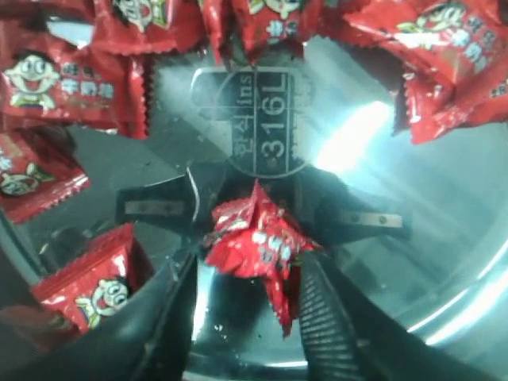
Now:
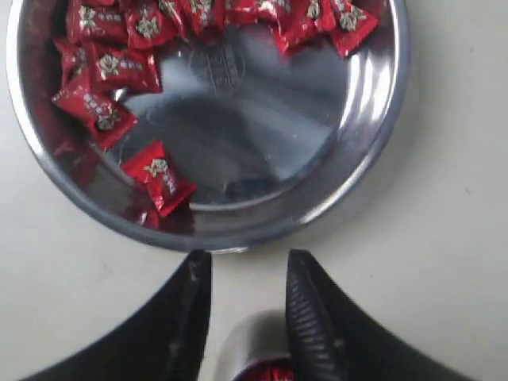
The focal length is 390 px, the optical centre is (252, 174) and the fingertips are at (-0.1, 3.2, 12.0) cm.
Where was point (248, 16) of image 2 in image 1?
[367, 39]
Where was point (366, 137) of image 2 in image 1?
out of view
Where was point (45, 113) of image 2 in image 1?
out of view
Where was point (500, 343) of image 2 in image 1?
out of view
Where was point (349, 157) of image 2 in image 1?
out of view
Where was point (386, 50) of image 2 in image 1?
out of view
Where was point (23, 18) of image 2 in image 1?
out of view
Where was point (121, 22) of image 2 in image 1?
out of view
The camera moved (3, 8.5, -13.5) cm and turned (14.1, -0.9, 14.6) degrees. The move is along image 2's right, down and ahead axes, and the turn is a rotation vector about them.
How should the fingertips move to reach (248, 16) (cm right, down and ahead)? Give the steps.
Match in image 1: (367, 39)
Lens distortion: small
Corrected for the turn = (367, 39) rotated by (-14.1, 0.9, -14.6) degrees = (343, 115)
Shift in y = 115 - 16 = 99 px
Pixels from centre = 115 - 174 = -59 px
Depth = (focal length * move down - pixels from centre * move ahead) / shift = (390 * 8.5 - (-59) * (-13.5)) / 99 = (3315 - 796.5) / 99 = 2518.5 / 99 = 25.4 cm
Right of the camera = (x - centre x) * depth / focal length = (248 - 252) * 25.4 / 390 = -0.3 cm
Down from the camera = (y - centre y) * depth / focal length = (16 - 174) * 25.4 / 390 = -10.3 cm
Offset = (right, down, depth) - fingertips = (-0.3, -10.3, 25.4) - (-0.1, 3.2, 12.0) = (-0.2, -13.5, 13.4) cm
Between the fingers? no
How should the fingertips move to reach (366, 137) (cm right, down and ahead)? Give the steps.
Match in image 1: out of view, so can't triangulate
Depth by eye ≈ 23.2 cm
Right of the camera = (x - centre x) * depth / focal length = (366 - 252) * 23.2 / 390 = 6.8 cm
Down from the camera = (y - centre y) * depth / focal length = (137 - 174) * 23.2 / 390 = -2.2 cm
Offset = (right, down, depth) - fingertips = (6.8, -2.2, 23.2) - (-0.1, 3.2, 12.0) = (6.9, -5.4, 11.2) cm
Between the fingers? no
